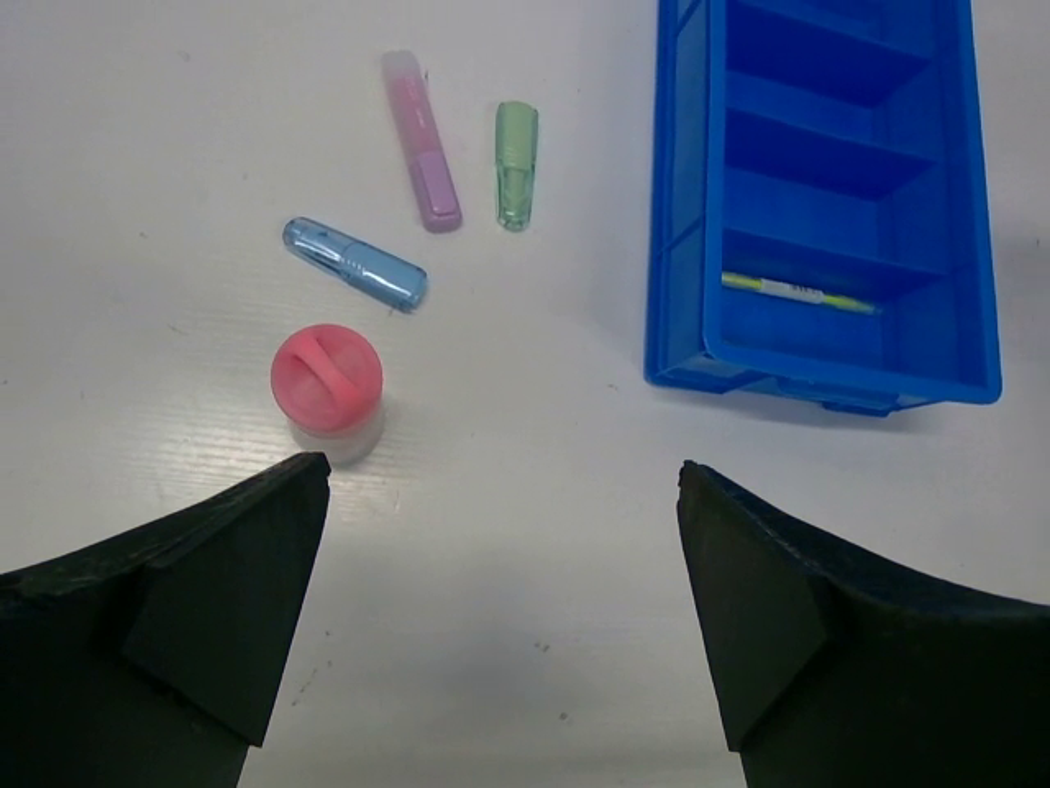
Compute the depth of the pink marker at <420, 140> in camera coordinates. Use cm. 39.2 centimetres
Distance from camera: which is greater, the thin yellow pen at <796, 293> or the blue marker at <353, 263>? the thin yellow pen
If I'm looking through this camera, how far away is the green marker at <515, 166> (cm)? 40.7 centimetres
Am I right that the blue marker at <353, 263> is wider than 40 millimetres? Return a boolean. false
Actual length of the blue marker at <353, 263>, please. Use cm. 8.7 centimetres
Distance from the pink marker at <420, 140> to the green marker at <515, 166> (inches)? 2.4 inches
